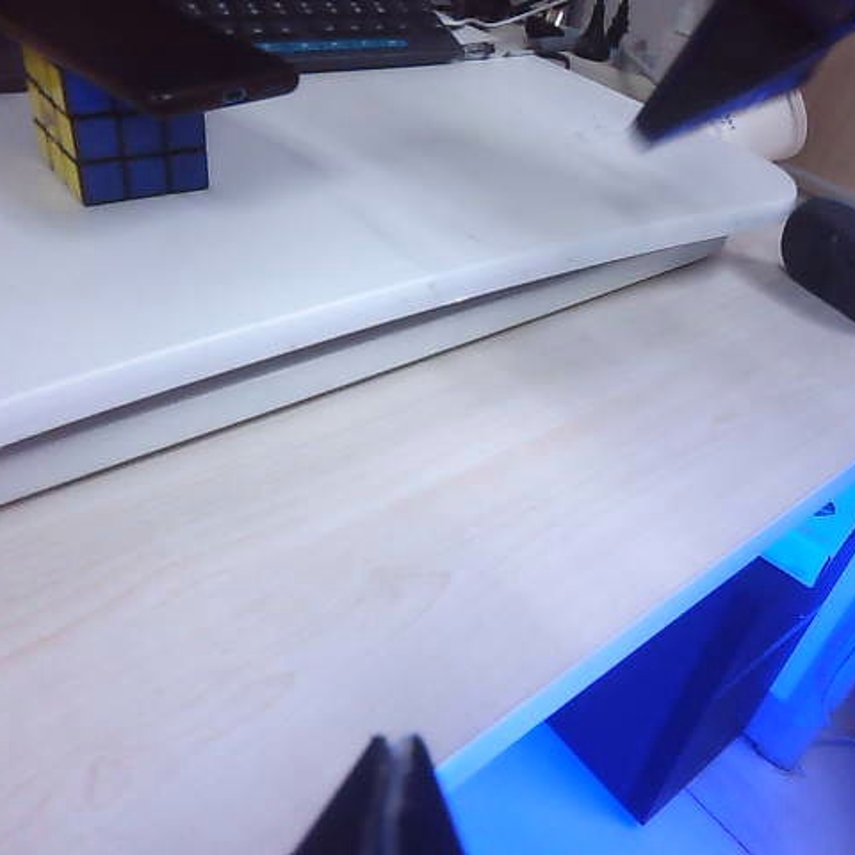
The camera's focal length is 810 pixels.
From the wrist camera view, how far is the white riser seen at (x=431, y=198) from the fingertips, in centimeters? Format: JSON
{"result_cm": 35.6}
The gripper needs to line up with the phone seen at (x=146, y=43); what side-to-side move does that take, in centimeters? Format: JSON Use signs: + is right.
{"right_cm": -12.8}
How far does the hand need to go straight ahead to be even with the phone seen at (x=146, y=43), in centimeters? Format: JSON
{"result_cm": 29.5}
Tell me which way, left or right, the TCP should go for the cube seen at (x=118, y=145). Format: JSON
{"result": "left"}
